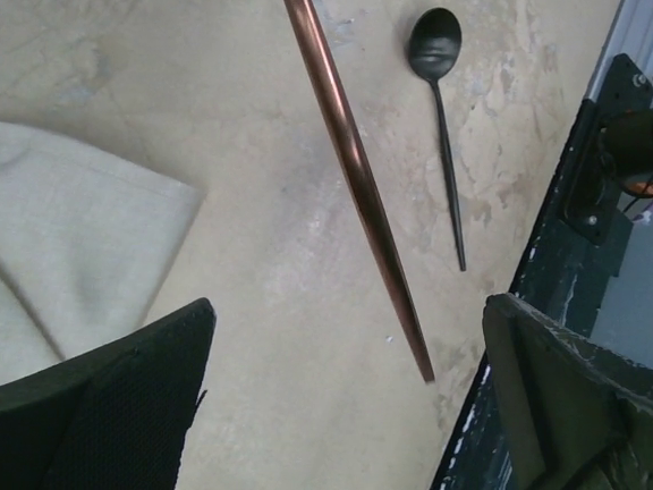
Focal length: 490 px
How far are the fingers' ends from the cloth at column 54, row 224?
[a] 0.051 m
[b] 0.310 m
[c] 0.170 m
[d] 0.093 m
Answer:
[c]
